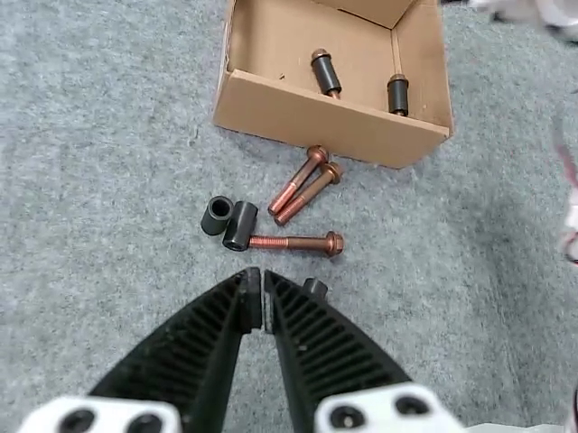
Which one is closer up, the point at 312,198 or the point at 155,364? the point at 155,364
Measured from the camera, is the point at 202,316 farther than the point at 32,94? Yes or no? no
How much distance separates the camera from the point at 323,406? 7.4 cm
depth from camera for the point at 442,76 32.4 cm
How far is the point at 323,406 away from the point at 202,316? 4.6 cm
The point at 155,364 is how far from the point at 442,76? 31.5 cm
At what distance from the camera does the point at 532,262 appear? 36.3 cm
